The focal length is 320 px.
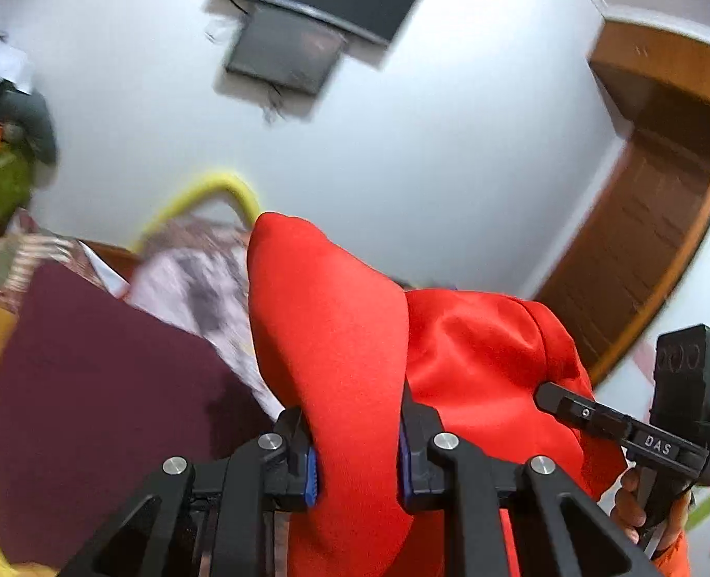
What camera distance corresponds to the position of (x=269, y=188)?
49.89 inches

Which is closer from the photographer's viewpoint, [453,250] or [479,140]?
[479,140]

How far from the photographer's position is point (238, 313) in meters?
0.561

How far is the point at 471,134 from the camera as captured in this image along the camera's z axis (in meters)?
1.325

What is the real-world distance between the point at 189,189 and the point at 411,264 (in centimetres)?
118.6

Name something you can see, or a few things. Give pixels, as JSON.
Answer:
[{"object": "large red garment", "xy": [348, 359]}, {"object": "maroon cloth", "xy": [98, 391]}]

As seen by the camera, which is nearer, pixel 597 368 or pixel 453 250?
pixel 597 368

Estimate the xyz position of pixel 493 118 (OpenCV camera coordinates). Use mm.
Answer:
(665, -835, 1284)

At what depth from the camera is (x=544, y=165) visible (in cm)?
151.9

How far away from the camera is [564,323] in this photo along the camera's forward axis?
72.25 inches

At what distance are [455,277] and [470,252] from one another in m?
0.186

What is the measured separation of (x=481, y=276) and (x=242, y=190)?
59.05 inches

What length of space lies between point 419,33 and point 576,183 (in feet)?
4.665

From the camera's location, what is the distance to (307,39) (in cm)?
86.2

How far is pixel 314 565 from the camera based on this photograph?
0.068m

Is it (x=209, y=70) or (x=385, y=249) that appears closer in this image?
(x=209, y=70)

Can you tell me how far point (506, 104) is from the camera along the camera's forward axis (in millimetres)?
1247

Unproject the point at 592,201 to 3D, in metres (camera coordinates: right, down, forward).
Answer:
(1.674, -0.644, 1.742)
